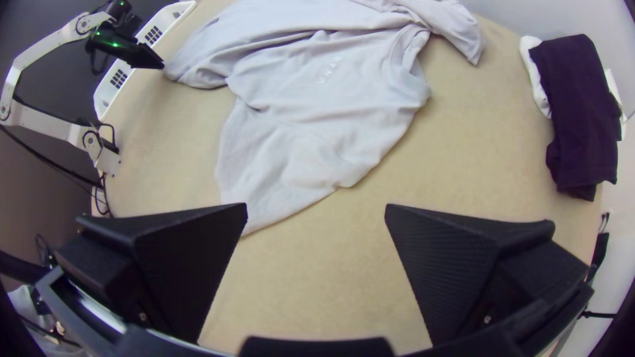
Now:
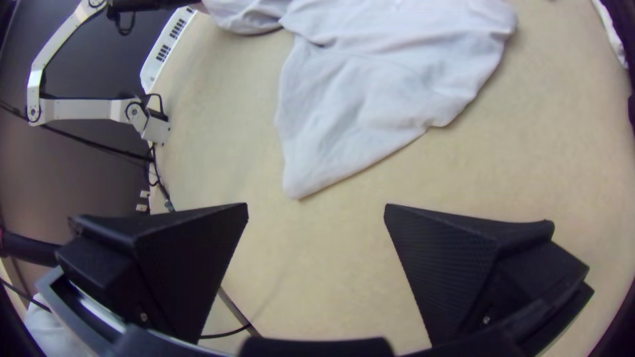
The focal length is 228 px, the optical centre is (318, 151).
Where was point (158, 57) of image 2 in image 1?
[112, 81]
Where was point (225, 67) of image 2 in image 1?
[174, 114]
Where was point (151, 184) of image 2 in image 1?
[100, 212]
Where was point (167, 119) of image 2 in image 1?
[118, 151]
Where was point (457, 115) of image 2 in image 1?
[361, 178]
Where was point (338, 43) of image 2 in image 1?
[271, 110]
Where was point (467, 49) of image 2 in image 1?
[377, 122]
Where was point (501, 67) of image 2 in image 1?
[408, 135]
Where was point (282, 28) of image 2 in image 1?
[227, 85]
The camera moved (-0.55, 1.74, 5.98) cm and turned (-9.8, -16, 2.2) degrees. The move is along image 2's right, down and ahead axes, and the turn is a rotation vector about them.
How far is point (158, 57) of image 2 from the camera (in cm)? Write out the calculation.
Same point in image 1: (112, 81)
Lens distortion: too large to triangulate
Estimated depth ≈ 81.3 cm
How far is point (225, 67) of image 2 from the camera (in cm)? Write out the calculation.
Same point in image 1: (174, 114)
Lens distortion: too large to triangulate
Estimated depth ≈ 37.2 cm
